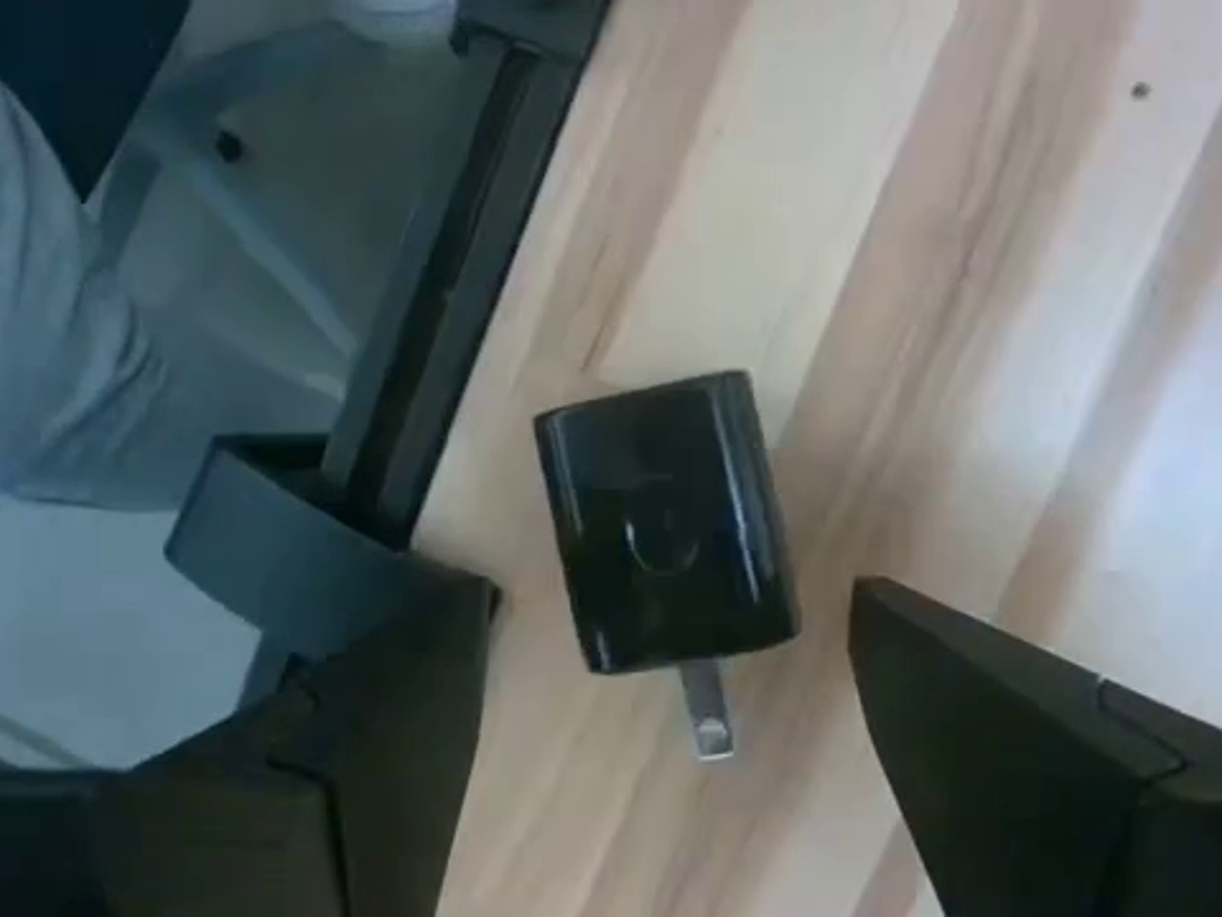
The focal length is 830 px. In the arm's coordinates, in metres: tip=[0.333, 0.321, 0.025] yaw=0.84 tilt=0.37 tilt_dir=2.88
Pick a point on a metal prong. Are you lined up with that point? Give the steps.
Metal prong: at (709, 711)
Where the gripper would land: (676, 602)
Gap right in the image: about 0.004 m
Gap up in the image: about -0.021 m
Image right, in the arm's axes = (cos(yaw), sin(yaw)) = (cos(0.84), sin(0.84)) = (0.667, 0.745)
Image up, in the arm's axes = (-sin(yaw), cos(yaw)) = (-0.745, 0.667)
Move = gap right * image right + gap up * image up = 0.004 * (0.667, 0.745) + (-0.021) * (-0.745, 0.667) = (0.018, -0.011) m
New position = tip + move = (0.333, 0.321) + (0.018, -0.011) = (0.351, 0.310) m
Length of the move = sqrt(0.018^2 + (-0.011)^2) = 0.021 m
Lined up (within 0.02 m)? 0.021 >= 0.02, so no
